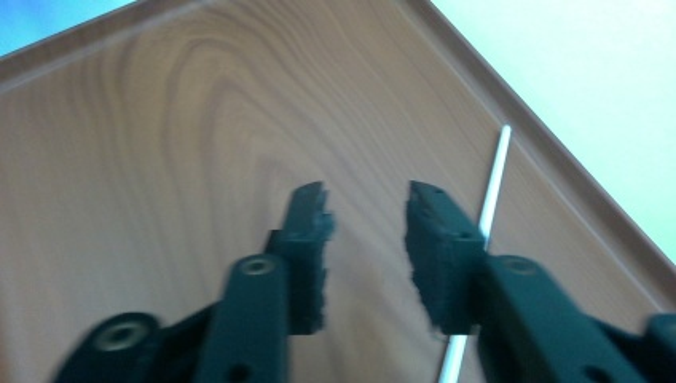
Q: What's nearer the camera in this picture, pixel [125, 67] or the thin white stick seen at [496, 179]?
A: thin white stick seen at [496, 179]
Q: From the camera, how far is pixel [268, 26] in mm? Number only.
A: 206
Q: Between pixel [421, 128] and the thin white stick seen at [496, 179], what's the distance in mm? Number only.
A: 45
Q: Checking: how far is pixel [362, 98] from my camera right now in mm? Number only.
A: 187
